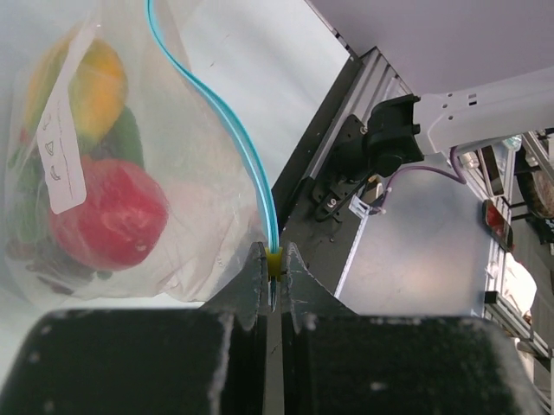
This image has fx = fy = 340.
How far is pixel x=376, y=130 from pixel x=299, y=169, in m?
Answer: around 0.126 metres
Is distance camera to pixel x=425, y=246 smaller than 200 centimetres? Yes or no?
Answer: yes
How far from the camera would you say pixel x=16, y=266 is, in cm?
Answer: around 28.3 centimetres
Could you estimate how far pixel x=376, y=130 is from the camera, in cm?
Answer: around 44.1 centimetres
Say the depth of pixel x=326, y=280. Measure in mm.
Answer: around 480 millimetres
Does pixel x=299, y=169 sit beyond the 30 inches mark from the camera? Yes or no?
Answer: no
